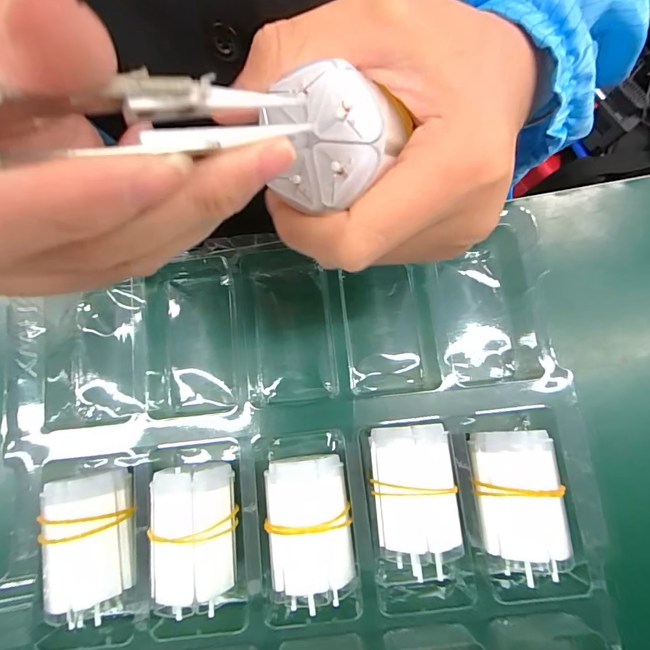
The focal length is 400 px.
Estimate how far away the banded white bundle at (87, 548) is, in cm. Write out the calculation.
Opposite edges: (89, 474), (98, 626)
Real size ~ 7.5 cm
Apparent size = sqrt((98 - 89)**2 + (626 - 474)**2) = 152 px
Distance from the camera = focal length * real size / apparent size = 400 * 7.5 / 152 = 19.7 cm
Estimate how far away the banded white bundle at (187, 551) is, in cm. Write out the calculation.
Opposite edges: (178, 466), (178, 620)
Real size ~ 7.0 cm
Apparent size = 620 - 466 = 154 px
Distance from the camera = focal length * real size / apparent size = 400 * 7.0 / 154 = 18.2 cm
